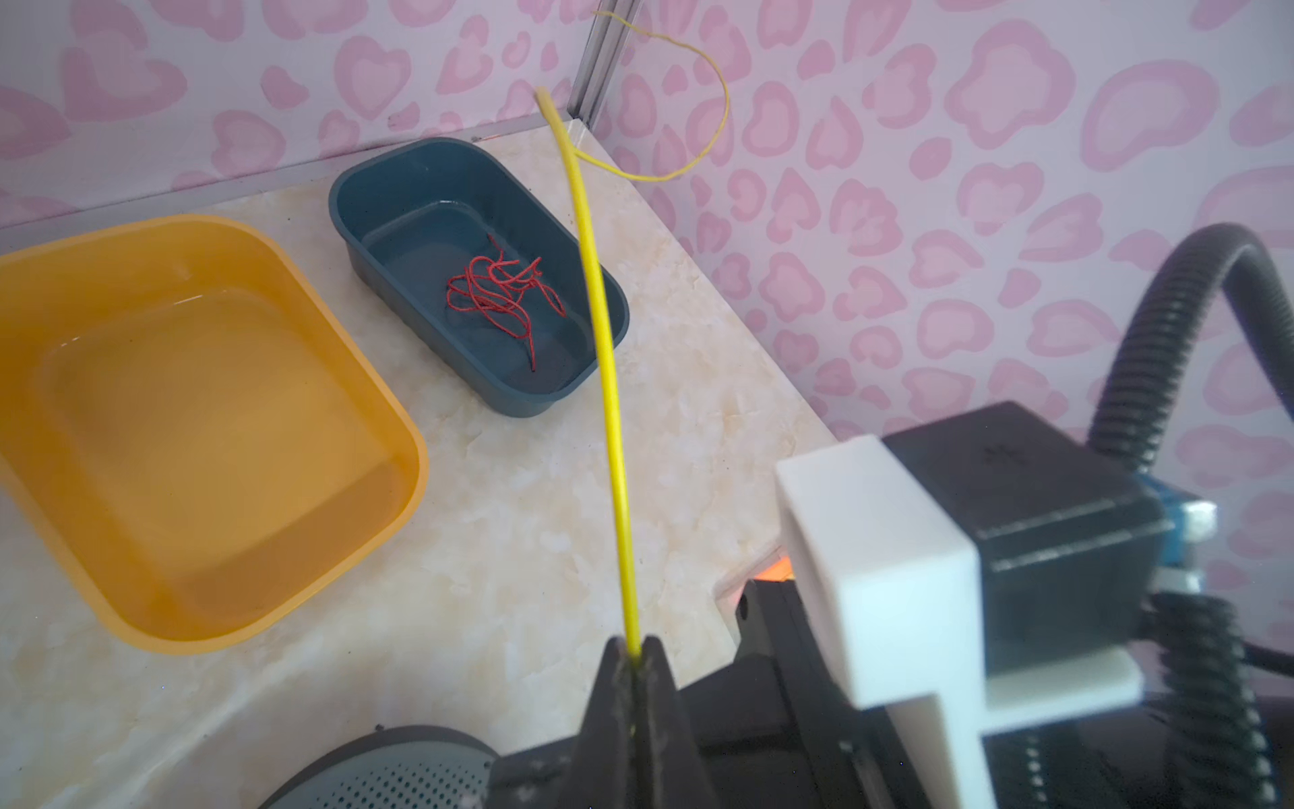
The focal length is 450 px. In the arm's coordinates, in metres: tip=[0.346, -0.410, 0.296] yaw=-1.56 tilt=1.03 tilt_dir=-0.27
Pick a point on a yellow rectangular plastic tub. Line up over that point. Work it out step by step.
Yellow rectangular plastic tub: at (213, 450)
Going straight down, the gripper lands at: (456, 670)
Gap right in the picture ≈ -0.179 m
Gap up in the picture ≈ 0.123 m
Picture right, in the arm's axes = (cos(yaw), sin(yaw)) = (cos(-1.56), sin(-1.56)) = (0.011, -1.000)
Picture up, in the arm's axes = (-sin(yaw), cos(yaw)) = (1.000, 0.011)
Move = gap right * picture right + gap up * picture up = -0.179 * (0.011, -1.000) + 0.123 * (1.000, 0.011) = (0.121, 0.180) m
Goal = tip + move = (0.346, -0.410) + (0.121, 0.180) = (0.467, -0.230) m
Distance to move = sqrt(0.121^2 + 0.180^2) = 0.217 m
Lined up before moving (within 0.02 m)? 0.217 >= 0.02, so no
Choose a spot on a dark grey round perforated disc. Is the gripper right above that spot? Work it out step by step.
Dark grey round perforated disc: at (406, 768)
Going straight down, the gripper lands at: (456, 670)
Gap right in the picture ≈ -0.025 m
Gap up in the picture ≈ -0.043 m
Picture right, in the arm's axes = (cos(yaw), sin(yaw)) = (cos(-1.56), sin(-1.56)) = (0.011, -1.000)
Picture up, in the arm's axes = (-sin(yaw), cos(yaw)) = (1.000, 0.011)
Move = gap right * picture right + gap up * picture up = -0.025 * (0.011, -1.000) + (-0.043) * (1.000, 0.011) = (-0.043, 0.025) m
Goal = tip + move = (0.346, -0.410) + (-0.043, 0.025) = (0.303, -0.385) m
Distance to move = sqrt((-0.043)^2 + 0.025^2) = 0.050 m
Lined up (within 0.02 m)? 0.050 >= 0.02, so no
